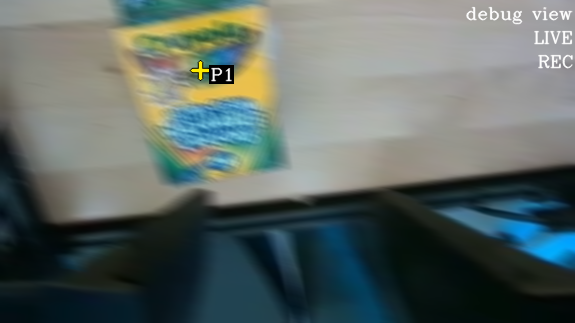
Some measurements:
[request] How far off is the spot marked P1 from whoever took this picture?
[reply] 18.9 centimeters.
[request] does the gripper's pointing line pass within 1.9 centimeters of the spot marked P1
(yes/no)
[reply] No.
